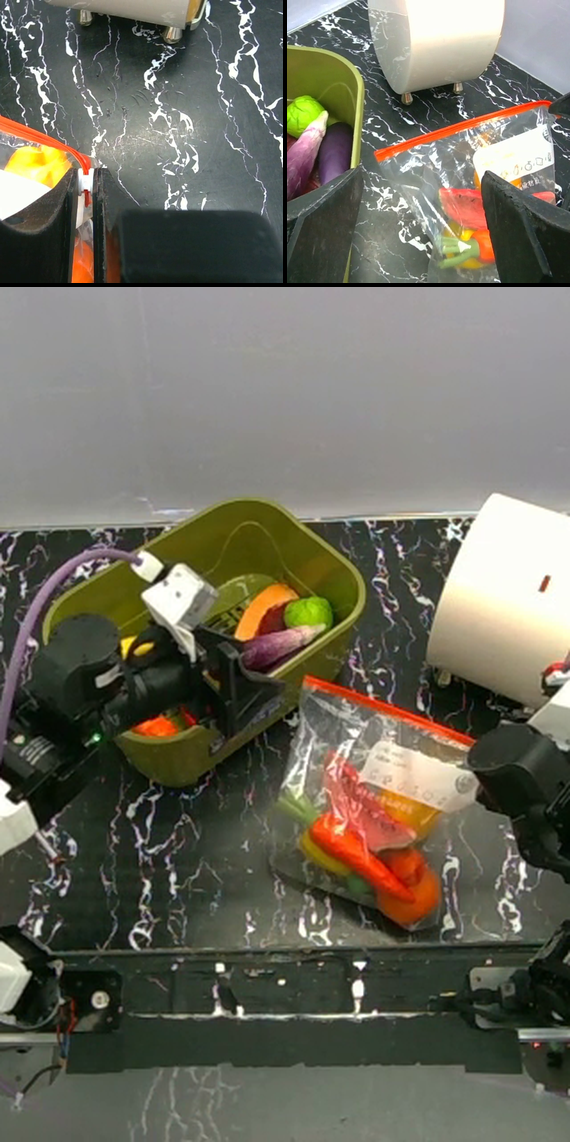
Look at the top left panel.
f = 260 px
Prompt: How far are the small white slider at (85, 180) and pixel (49, 104) from each other? I need it in cm. Roughly is fine. Reply in plain English.
Response: The distance is about 25 centimeters.

Prompt: Is pixel (146, 137) in excess of 20 centimeters from the lens? True or false?
Response: True

Prompt: Is the small white slider at (85, 180) in front of pixel (49, 104), as seen from the camera? True or false?
Response: True

Prompt: What distance is pixel (141, 121) from the camera at? I need it in cm. Roughly is fine. Reply in plain English.
Response: The depth is 34 centimeters.

Prompt: How far apart are pixel (146, 137) and pixel (157, 168) in real space, point to point? I need it in cm. Roughly is fine. Reply in plain English.
Response: About 4 centimeters apart.

Prompt: Give me the range from the camera to pixel (252, 11). I need it in cm. Roughly is fine. Reply in plain English.
Response: 36 centimeters from the camera.

Prompt: How far into the scene is pixel (157, 168), counting from the camera? I need it in cm. Roughly is fine. Reply in plain English.
Response: It's 33 centimeters away.

